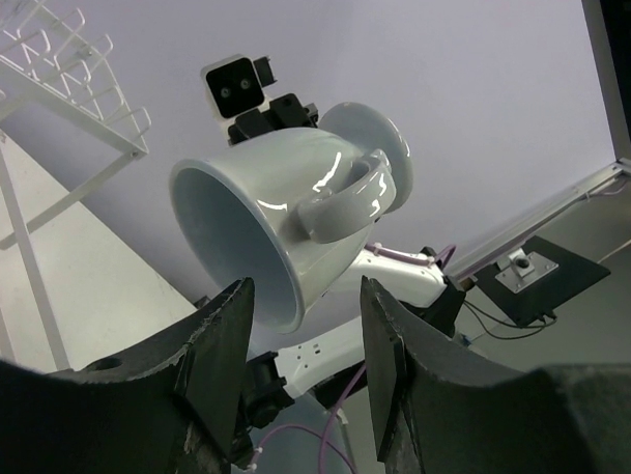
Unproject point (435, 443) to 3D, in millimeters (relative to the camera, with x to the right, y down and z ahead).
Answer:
(20, 34, 66)

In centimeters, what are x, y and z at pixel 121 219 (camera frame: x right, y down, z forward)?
(-36.9, -3.3, 77.5)

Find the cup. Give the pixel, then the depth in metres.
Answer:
(288, 229), 0.146 metres

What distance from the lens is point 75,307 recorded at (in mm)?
548

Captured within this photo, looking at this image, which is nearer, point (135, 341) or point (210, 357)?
point (210, 357)

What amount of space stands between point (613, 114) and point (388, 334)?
126.30 inches

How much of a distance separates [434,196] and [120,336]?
0.642 m

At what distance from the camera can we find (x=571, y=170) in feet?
2.878

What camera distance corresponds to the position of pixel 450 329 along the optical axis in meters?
0.565

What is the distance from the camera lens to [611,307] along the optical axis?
9.332 ft

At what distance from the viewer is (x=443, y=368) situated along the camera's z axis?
0.225 feet

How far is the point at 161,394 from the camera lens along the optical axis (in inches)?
2.73

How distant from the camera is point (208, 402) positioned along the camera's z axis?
93 millimetres

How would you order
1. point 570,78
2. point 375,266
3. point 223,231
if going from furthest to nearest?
point 570,78 > point 375,266 > point 223,231

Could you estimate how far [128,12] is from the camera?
2.059 ft

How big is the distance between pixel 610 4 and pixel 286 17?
2.391 meters

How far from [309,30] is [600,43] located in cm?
248.6

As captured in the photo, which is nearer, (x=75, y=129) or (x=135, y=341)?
(x=135, y=341)
